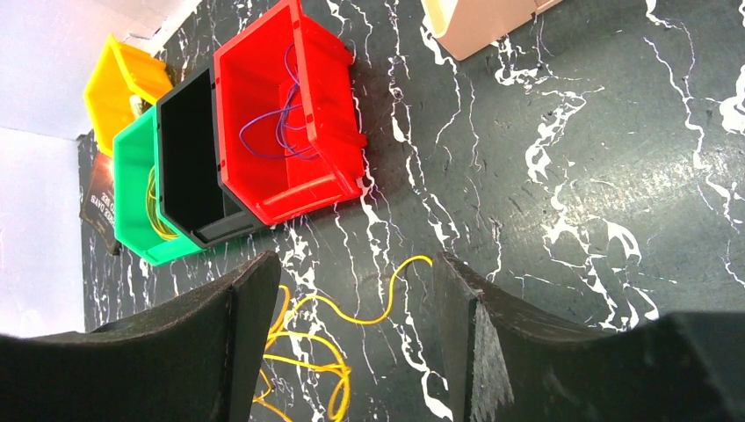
For the red bin at x=285, y=53 versus the black bin at x=200, y=208 in the camera frame, the vertical direction is up.
As seen in the photo, from the black bin at x=200, y=208 the gripper is off to the right.
From the red bin at x=285, y=53, the jaws are off to the right as seen in the photo.
